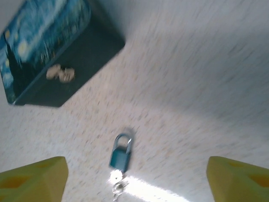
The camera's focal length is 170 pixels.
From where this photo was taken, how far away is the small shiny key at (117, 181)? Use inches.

The small shiny key at (117, 181) sits about 8.5 in away.

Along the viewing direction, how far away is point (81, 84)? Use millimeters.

Estimated at 261 mm.

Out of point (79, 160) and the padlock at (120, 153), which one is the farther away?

Point (79, 160).

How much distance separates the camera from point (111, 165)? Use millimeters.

Roughly 213 mm.

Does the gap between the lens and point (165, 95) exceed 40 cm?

Nope

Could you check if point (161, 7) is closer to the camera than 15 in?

Yep

